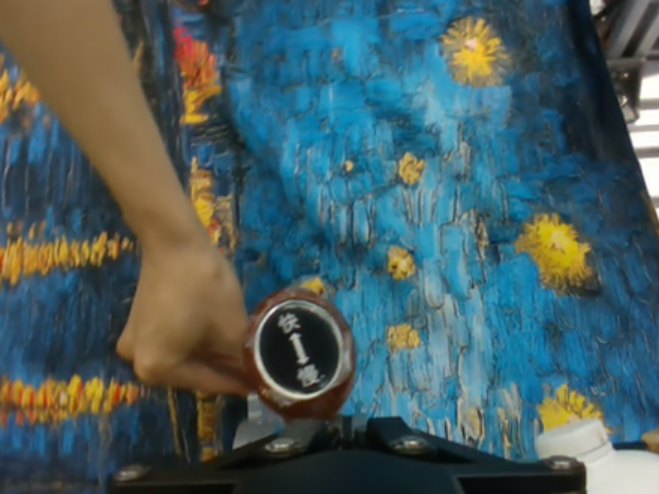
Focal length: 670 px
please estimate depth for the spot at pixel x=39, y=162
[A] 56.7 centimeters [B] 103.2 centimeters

A

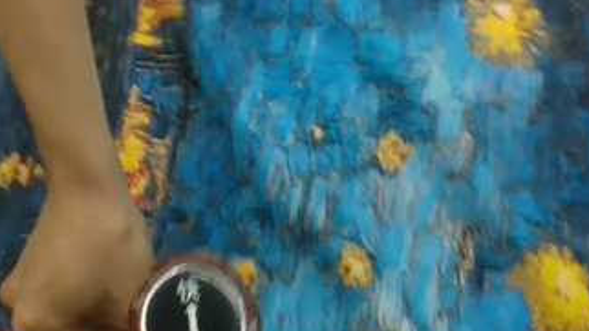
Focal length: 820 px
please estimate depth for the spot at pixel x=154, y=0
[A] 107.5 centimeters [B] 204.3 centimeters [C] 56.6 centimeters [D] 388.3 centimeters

C

